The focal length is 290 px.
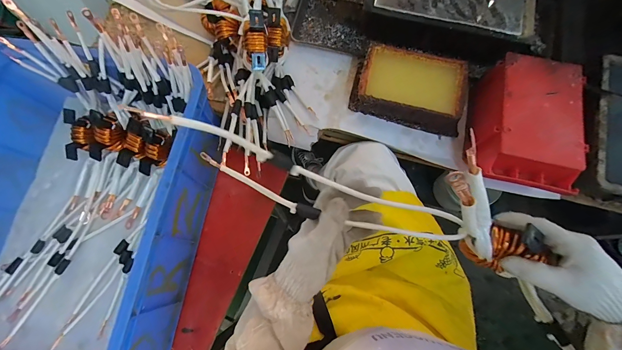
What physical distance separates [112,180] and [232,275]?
1.087 feet

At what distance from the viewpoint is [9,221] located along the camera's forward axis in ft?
1.971

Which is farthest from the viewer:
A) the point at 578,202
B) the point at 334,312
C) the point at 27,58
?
the point at 578,202

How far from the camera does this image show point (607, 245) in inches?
39.11

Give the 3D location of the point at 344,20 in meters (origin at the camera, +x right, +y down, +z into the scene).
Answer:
(0.078, -0.364, 0.677)

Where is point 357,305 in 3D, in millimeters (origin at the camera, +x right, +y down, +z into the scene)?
(70, 197, 435)

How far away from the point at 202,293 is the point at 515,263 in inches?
21.37

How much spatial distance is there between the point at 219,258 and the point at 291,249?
0.324m

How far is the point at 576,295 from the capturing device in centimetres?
31.9

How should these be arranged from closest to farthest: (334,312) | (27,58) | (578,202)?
(334,312)
(27,58)
(578,202)

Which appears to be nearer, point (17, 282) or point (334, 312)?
point (334, 312)

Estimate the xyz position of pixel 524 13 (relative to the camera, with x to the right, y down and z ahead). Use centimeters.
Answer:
(42.8, -32.4, 57.7)

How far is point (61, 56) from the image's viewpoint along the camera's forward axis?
1.711 feet

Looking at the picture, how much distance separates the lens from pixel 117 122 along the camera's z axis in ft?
1.891

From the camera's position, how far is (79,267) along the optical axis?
0.579m

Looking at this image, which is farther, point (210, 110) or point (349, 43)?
point (349, 43)

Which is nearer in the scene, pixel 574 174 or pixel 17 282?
pixel 574 174

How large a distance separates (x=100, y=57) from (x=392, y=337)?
2.097 ft

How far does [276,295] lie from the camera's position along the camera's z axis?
335 mm

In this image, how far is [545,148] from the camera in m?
0.478

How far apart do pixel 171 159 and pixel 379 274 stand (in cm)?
38.5

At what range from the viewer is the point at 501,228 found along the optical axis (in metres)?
0.365

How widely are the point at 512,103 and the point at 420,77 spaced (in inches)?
6.74
